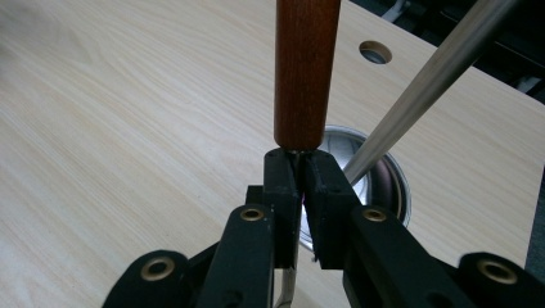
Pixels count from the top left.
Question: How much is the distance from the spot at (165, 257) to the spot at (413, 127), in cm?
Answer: 34.5 cm

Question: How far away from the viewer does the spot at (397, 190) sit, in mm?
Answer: 286 mm

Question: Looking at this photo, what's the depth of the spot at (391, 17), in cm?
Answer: 144.2 cm

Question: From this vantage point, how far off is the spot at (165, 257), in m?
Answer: 0.061 m

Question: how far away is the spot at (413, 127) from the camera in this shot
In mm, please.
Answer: 340 mm

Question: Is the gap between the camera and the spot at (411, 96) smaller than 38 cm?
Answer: yes

